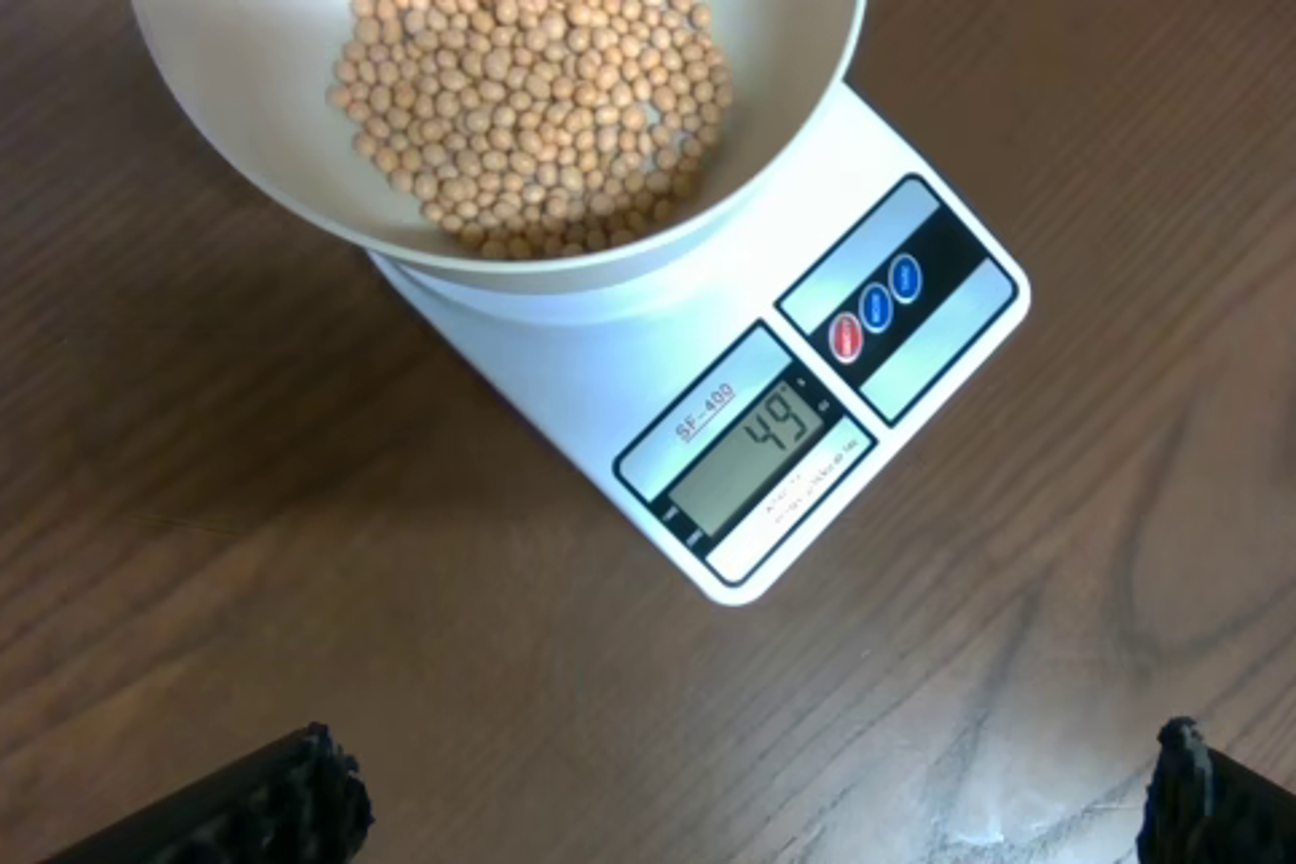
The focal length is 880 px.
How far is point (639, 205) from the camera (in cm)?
25.4
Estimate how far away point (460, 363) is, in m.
0.286
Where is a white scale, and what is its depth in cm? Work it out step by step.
Location: (733, 406)
Endpoints: (553, 439), (875, 116)
Size in the image = √((875 - 553)² + (439 - 116)²) = 456 px
Actual size ≈ 14.9 cm
Depth = focal length · actual size / size in the image = 880 · 14.9 / 456 = 28.8 cm
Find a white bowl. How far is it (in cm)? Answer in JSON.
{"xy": [245, 52], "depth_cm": 21.8}
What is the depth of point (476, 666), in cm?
27.5
